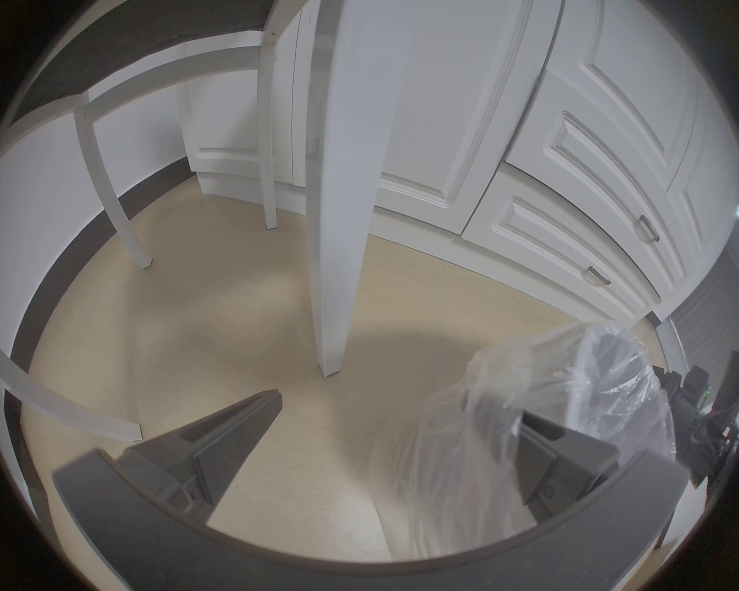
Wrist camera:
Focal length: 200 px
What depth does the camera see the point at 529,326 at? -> The point at 529,326 lies at roughly 0.401 meters from the camera.
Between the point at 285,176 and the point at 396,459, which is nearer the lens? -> Of the point at 396,459 and the point at 285,176, the shallower in depth is the point at 396,459.
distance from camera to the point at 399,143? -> The distance from the camera to the point at 399,143 is 0.301 meters.
